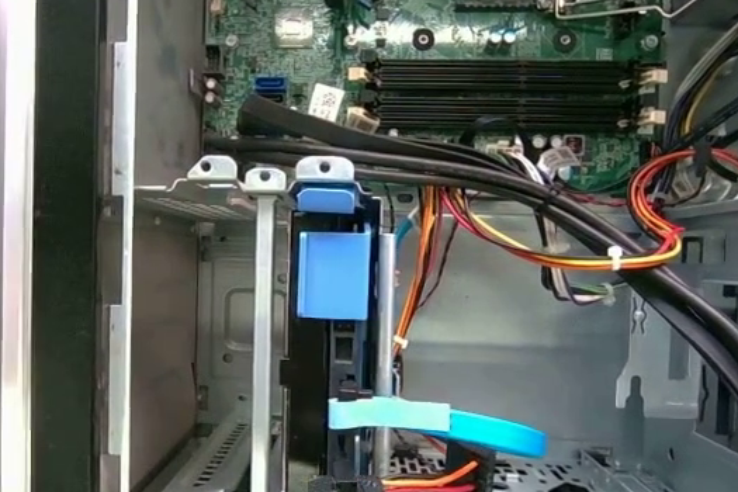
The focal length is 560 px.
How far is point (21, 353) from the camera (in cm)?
34.6
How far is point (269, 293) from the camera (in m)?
0.174
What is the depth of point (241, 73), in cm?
31.0
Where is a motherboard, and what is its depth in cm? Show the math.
Location: (432, 37)
Opposite edges: (207, 63), (664, 63)
Span in pixels = 664 - 207 = 457 px
Physical span ≈ 24.3 cm
Distance = focal length × physical span / span in pixels = 560 × 24.3 / 457 = 29.8 cm
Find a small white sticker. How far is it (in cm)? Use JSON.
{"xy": [326, 100], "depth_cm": 23.9}
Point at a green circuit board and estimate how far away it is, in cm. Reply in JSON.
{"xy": [270, 26], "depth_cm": 30.8}
